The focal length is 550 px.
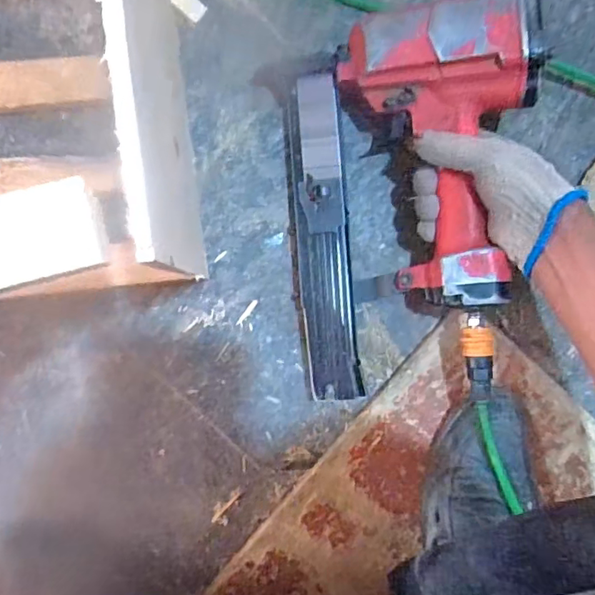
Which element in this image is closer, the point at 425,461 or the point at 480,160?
the point at 480,160

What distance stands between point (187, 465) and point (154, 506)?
4.5 centimetres

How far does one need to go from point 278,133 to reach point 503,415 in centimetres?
32.0

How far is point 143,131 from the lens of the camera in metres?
0.472

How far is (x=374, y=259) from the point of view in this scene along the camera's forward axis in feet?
1.665

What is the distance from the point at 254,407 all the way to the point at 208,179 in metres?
0.211

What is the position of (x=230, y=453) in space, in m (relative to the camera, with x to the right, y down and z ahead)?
(-0.061, 0.142, 0.505)

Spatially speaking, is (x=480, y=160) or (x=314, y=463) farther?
(x=314, y=463)

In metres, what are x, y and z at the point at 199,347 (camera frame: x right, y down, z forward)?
(-0.089, 0.046, 0.506)

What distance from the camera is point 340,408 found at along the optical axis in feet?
1.659

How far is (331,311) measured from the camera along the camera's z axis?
0.479m

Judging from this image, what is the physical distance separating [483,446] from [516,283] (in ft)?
0.521

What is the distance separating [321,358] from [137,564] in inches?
9.51

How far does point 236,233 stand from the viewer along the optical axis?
50.2 cm

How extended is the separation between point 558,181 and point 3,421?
0.505 metres

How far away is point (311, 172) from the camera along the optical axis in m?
0.483

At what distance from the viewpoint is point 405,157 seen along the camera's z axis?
505 millimetres

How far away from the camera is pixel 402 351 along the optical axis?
50.8cm

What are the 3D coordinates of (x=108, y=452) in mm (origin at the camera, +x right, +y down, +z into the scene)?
(-171, 140, 504)

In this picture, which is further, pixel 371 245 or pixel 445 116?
pixel 371 245

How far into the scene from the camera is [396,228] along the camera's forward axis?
0.511m
